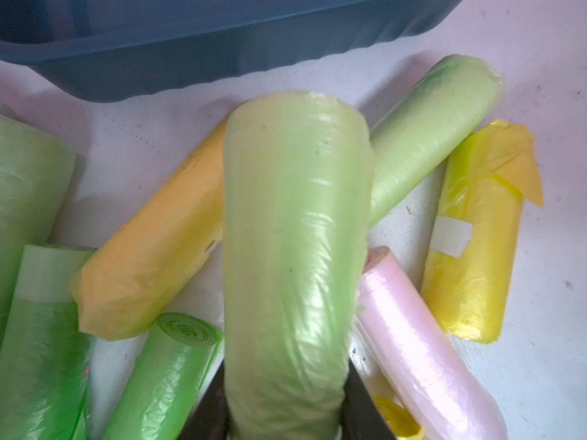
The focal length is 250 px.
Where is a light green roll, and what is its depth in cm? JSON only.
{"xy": [456, 95], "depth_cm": 17.1}
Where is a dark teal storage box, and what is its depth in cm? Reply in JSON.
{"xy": [114, 49], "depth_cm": 12.2}
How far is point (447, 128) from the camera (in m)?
0.17
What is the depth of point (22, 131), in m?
0.14
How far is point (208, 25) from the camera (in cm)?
12.7
